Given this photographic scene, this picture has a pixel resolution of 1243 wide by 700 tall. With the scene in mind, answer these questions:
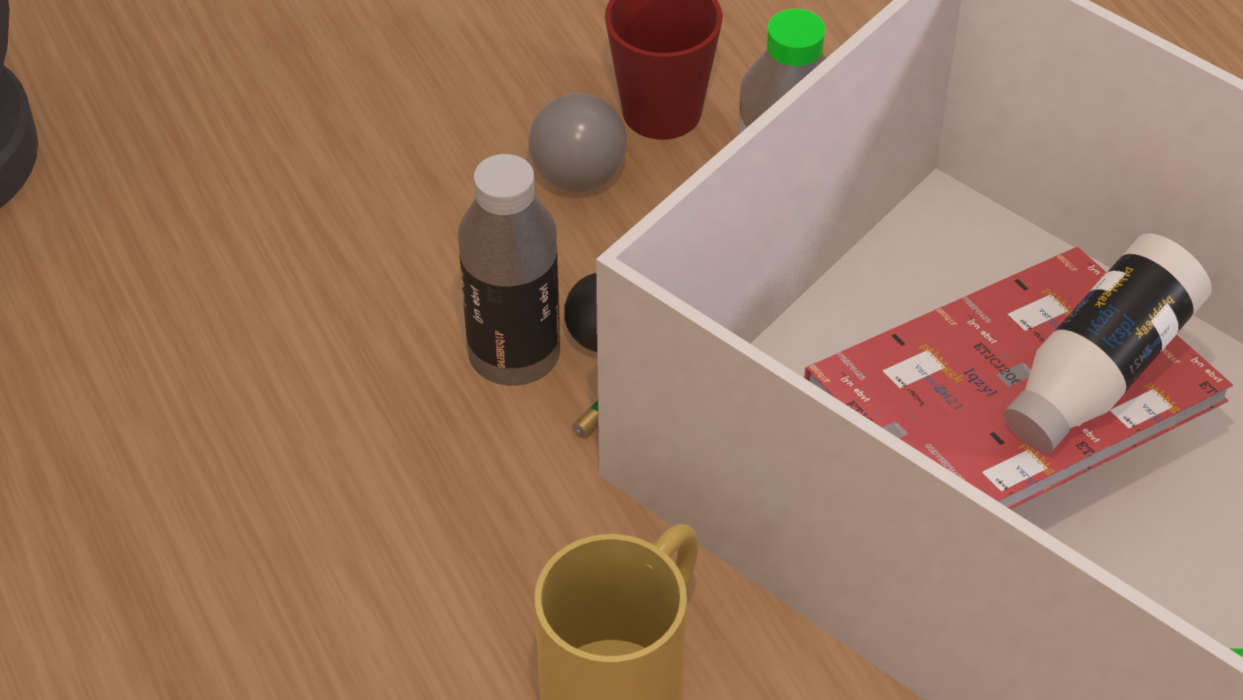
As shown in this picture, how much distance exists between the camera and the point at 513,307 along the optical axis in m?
1.19

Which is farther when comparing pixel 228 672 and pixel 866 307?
pixel 866 307

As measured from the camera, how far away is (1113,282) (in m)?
1.13

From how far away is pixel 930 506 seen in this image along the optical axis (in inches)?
39.85

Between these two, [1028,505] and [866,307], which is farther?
[866,307]

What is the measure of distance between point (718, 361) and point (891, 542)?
0.12 metres

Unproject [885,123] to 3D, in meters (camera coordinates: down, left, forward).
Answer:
(-0.123, -0.143, 1.248)

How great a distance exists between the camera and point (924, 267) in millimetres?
1294

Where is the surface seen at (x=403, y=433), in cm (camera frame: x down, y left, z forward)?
(4.4, 11.6, 122.4)

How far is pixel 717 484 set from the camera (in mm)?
1127

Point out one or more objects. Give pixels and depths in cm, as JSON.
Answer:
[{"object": "cup", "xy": [662, 79], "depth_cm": 131.4}, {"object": "bottle", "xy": [510, 275], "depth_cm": 117.4}]

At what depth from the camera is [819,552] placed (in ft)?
3.61

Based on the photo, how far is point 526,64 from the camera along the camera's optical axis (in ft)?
4.60

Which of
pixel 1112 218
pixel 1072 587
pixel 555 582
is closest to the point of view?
pixel 1072 587

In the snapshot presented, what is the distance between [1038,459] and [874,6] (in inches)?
16.24

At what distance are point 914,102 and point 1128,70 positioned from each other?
0.413ft

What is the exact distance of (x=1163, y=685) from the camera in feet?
3.20

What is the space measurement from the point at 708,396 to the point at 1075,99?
0.29 m
